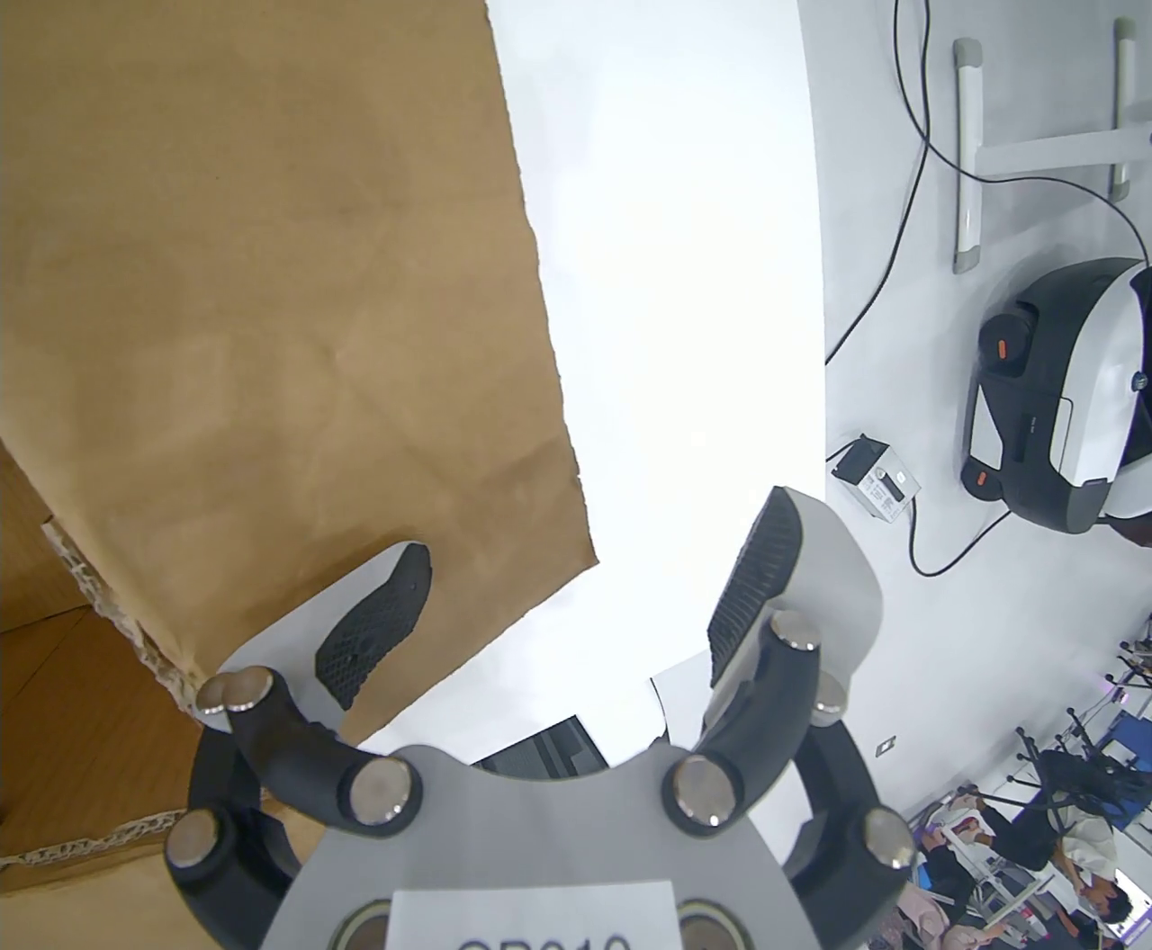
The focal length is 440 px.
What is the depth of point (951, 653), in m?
1.468
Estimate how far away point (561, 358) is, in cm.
24.6
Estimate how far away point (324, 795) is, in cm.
6.4
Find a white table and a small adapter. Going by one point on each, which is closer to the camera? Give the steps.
White table: at (683, 268), depth ≈ 24.3 cm
Small adapter: at (877, 477), depth ≈ 102.5 cm
Comparison: 24.3 < 102.5
Closer to the camera: white table
